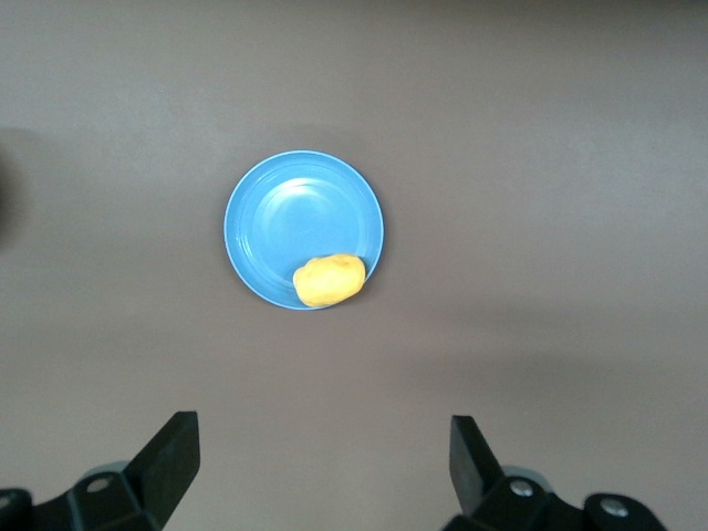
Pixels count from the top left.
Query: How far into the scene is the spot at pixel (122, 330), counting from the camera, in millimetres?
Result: 581mm
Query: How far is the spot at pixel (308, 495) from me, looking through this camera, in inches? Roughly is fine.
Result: 24in
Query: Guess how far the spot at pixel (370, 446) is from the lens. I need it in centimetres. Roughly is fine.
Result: 60cm
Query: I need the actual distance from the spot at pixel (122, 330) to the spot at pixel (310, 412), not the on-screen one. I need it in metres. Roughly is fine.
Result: 0.28m
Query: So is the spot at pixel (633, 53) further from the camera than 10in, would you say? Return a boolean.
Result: True
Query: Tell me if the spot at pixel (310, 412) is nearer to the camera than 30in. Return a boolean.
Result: True
